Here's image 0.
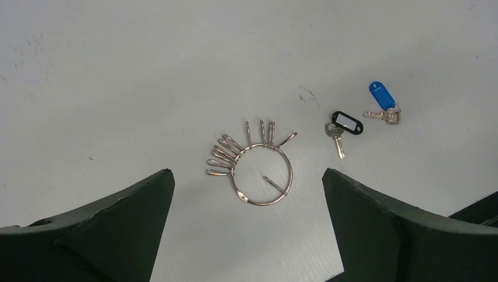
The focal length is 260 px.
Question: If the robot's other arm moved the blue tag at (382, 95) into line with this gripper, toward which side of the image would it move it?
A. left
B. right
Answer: A. left

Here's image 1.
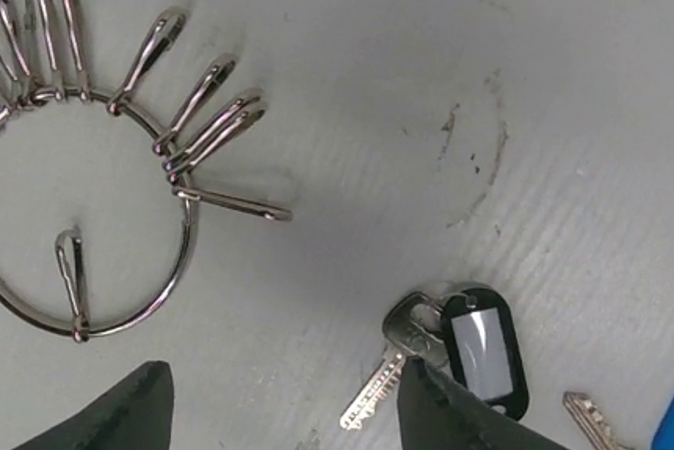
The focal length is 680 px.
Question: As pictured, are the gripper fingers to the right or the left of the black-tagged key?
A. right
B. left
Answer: B. left

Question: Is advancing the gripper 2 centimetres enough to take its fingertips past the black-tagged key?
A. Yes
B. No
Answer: B. No

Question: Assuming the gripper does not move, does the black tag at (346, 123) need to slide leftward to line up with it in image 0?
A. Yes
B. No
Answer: A. Yes

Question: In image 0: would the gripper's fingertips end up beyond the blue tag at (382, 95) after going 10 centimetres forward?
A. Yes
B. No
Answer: B. No

